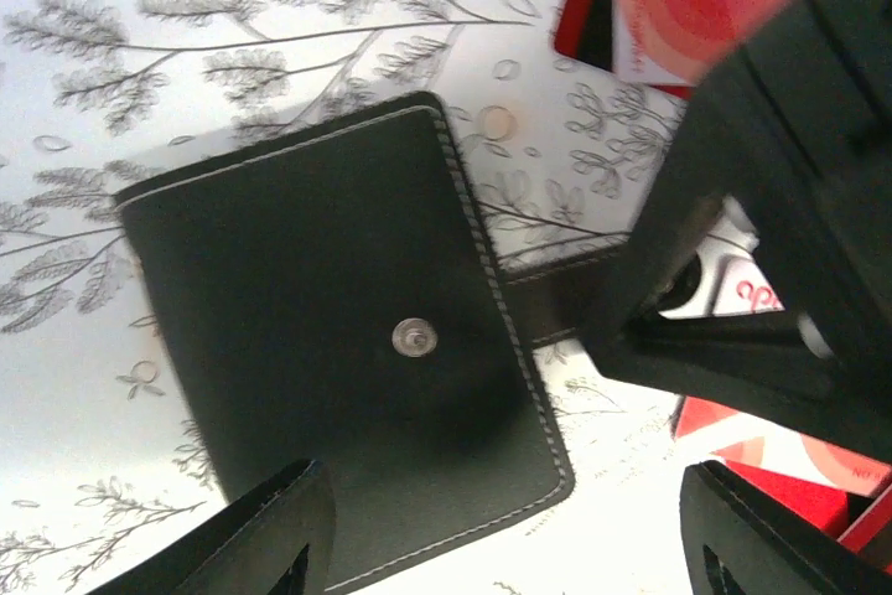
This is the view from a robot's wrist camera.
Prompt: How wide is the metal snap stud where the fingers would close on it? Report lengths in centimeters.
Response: 1.1cm

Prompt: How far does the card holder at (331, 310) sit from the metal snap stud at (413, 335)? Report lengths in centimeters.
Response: 1.9cm

